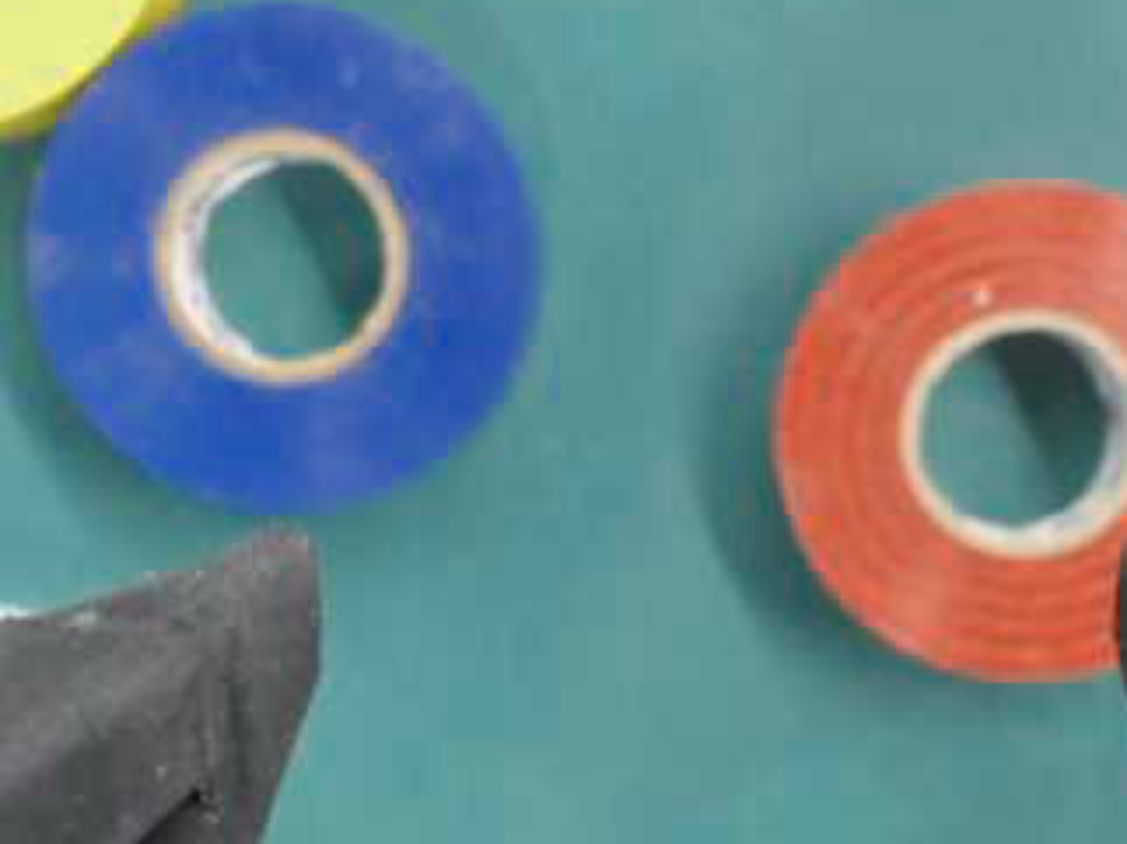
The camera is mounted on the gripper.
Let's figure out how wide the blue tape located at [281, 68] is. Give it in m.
About 0.075 m
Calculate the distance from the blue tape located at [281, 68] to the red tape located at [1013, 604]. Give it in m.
About 0.135 m
